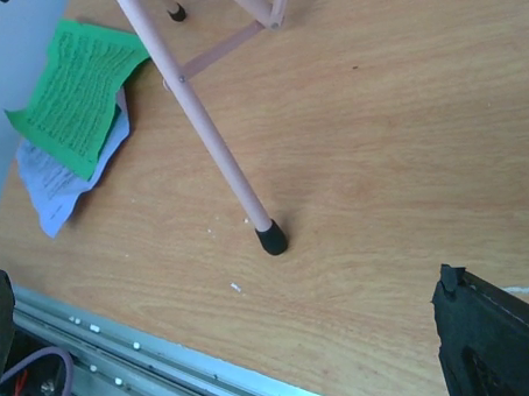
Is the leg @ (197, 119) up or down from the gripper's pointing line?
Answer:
Down.
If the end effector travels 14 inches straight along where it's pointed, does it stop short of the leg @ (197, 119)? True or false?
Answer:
False.
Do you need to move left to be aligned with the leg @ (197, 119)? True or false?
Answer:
True.
